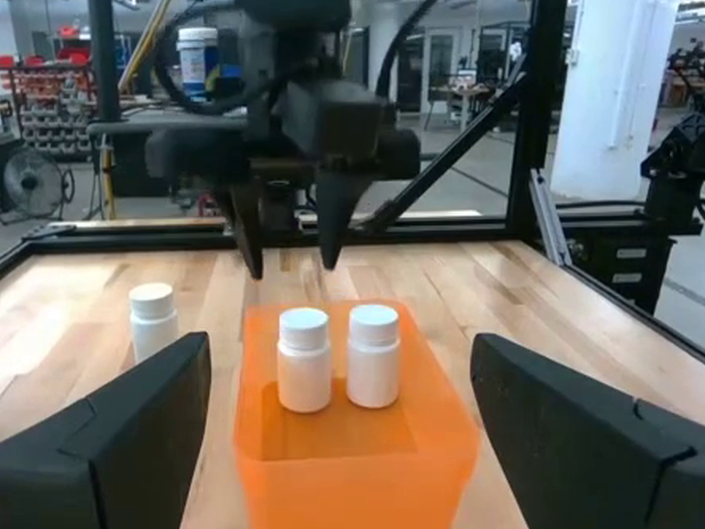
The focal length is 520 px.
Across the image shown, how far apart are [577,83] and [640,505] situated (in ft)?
12.722

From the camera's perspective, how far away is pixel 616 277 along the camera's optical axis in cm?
82.4

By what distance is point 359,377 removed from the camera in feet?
1.318

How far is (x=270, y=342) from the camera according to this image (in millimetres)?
423

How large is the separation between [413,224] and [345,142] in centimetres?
54.1

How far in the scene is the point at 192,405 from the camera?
8.8cm

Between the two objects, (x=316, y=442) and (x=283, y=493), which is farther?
(x=316, y=442)

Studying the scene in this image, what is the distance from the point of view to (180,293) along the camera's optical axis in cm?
59.9

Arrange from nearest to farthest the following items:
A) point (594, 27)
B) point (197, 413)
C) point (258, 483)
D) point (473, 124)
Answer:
1. point (197, 413)
2. point (258, 483)
3. point (473, 124)
4. point (594, 27)

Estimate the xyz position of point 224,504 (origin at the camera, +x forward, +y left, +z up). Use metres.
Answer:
(0.312, 0.080, -0.149)

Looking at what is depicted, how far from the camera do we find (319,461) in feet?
0.836

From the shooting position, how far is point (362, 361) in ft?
1.301

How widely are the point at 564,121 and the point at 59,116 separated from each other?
3.536m

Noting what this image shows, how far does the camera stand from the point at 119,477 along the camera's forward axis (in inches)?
2.40

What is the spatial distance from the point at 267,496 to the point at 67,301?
0.431 meters

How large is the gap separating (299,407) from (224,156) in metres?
0.193

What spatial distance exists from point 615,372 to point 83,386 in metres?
0.461

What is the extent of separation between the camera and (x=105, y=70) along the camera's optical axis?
2.972 ft

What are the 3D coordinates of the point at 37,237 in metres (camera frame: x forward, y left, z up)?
(0.716, 0.469, 0.040)

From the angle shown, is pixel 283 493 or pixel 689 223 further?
pixel 689 223

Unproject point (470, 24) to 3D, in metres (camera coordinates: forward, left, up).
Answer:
(4.079, -0.901, 1.854)

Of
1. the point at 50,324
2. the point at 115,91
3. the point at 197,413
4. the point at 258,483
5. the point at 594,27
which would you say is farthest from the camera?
the point at 594,27

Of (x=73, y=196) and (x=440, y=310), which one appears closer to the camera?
(x=440, y=310)
